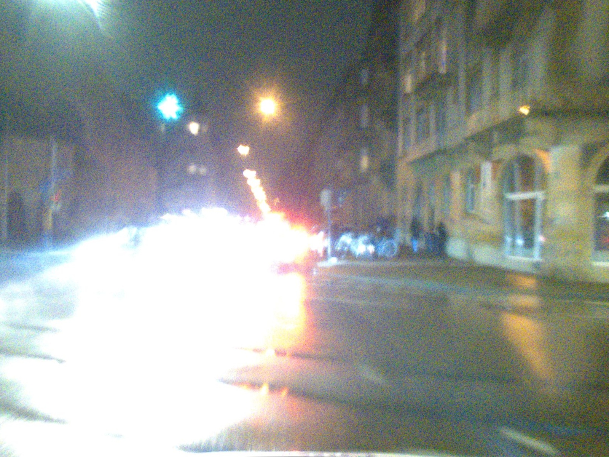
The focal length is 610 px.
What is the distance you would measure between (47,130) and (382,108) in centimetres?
2465

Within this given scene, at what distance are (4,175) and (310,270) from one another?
2333cm

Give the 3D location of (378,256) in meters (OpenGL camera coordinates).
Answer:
(3.47, -1.26, -28.76)

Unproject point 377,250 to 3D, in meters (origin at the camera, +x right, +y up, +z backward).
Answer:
(3.47, -1.00, -29.24)

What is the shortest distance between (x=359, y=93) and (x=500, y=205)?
104 ft

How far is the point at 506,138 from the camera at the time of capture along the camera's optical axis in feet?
67.6

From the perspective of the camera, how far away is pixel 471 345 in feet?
25.8

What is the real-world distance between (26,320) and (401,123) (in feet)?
111

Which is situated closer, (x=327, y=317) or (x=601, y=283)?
(x=327, y=317)

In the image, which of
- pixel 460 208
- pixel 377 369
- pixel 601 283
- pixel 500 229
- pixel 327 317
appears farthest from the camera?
pixel 460 208

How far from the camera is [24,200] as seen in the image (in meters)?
43.5

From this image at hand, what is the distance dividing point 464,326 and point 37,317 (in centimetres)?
655

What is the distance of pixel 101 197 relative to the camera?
60.9 meters

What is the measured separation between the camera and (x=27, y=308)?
10.5m

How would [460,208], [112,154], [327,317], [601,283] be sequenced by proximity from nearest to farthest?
[327,317], [601,283], [460,208], [112,154]

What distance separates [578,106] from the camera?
1735 cm

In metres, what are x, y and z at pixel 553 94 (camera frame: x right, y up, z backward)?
(7.25, 3.72, -18.00)

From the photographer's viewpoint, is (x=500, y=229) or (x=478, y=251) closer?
(x=500, y=229)

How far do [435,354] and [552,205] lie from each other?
12716mm

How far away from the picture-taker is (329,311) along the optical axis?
10933 millimetres

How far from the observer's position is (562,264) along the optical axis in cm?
1801

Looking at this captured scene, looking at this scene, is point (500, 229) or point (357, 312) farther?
point (500, 229)

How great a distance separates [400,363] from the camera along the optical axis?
22.2 ft
